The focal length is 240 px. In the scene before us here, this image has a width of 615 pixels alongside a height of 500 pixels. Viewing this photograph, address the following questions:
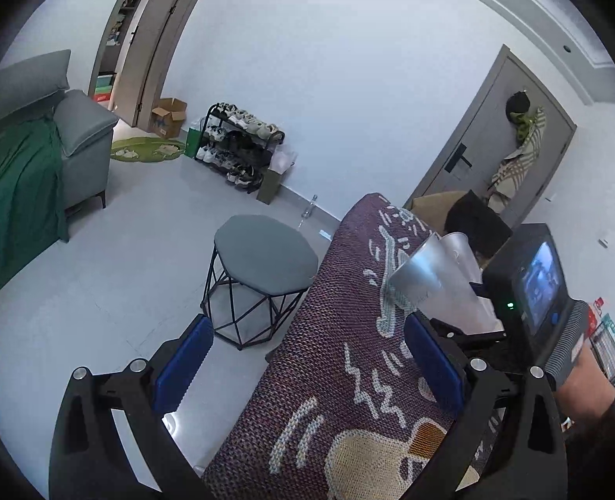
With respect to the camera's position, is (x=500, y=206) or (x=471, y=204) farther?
(x=500, y=206)

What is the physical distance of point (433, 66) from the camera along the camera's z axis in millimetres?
1093

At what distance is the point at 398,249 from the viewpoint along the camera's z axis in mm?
403

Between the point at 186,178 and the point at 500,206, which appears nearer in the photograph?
the point at 500,206

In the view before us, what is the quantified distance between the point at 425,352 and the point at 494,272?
8.4 cm

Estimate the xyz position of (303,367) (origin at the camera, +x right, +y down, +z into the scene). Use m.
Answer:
(-0.003, 0.079, 0.149)

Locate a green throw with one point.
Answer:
(31, 170)

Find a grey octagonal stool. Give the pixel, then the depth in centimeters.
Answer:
(261, 263), 73.8 centimeters

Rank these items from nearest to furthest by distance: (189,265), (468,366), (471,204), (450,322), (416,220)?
(468,366) → (450,322) → (416,220) → (471,204) → (189,265)

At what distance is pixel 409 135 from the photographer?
1.408 meters

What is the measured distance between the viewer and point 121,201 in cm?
111.6

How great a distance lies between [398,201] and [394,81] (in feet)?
2.905

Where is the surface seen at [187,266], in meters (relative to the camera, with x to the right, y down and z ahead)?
(-0.593, 0.083, 1.080)

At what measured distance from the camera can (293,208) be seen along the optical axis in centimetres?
189.8

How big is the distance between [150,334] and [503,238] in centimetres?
152.7

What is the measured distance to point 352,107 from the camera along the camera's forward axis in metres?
1.436

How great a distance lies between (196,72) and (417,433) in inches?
101.26

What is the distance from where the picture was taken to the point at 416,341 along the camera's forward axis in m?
0.096

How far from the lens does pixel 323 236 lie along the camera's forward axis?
1796 millimetres
